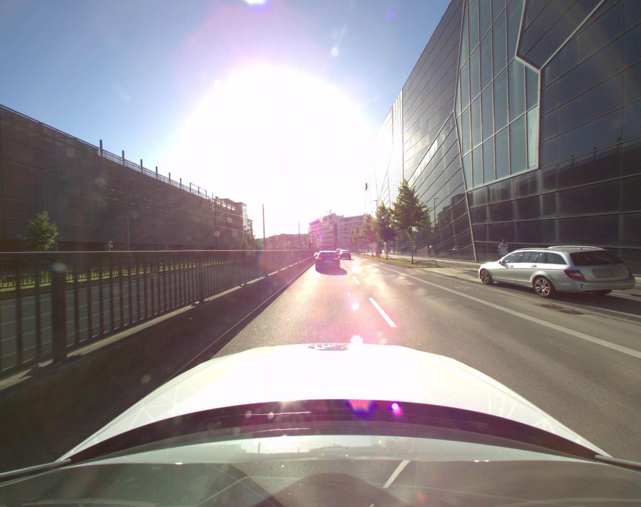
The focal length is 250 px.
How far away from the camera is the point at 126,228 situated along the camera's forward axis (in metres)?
56.4

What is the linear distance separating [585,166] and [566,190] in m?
1.22

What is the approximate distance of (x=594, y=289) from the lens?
290 inches

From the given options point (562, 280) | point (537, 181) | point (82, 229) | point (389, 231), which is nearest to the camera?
point (562, 280)

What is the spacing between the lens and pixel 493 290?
8203 mm

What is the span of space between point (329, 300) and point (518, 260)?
6.78 m

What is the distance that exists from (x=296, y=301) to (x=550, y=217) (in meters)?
14.2

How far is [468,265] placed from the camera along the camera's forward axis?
1569 cm

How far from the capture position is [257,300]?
21.2ft

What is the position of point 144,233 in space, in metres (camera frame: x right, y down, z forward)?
(-43.89, -4.81, 62.16)

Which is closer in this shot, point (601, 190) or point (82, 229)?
point (601, 190)

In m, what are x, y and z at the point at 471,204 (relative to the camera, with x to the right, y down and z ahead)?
(12.27, -3.91, 19.76)

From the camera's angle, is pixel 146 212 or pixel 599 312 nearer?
pixel 599 312

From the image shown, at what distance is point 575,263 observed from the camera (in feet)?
21.4

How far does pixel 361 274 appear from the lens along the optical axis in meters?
13.2

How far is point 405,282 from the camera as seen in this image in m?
10.3

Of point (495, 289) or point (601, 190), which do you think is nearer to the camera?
point (495, 289)

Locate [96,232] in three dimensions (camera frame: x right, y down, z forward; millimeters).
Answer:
(-44995, -4227, 50347)

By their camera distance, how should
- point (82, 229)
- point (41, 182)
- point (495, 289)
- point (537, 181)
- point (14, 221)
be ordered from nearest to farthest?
point (495, 289), point (537, 181), point (14, 221), point (41, 182), point (82, 229)

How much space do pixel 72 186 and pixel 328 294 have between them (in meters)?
61.1

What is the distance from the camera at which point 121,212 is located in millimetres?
55488

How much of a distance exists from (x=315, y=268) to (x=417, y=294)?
10670 mm

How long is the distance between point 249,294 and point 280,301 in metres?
0.94
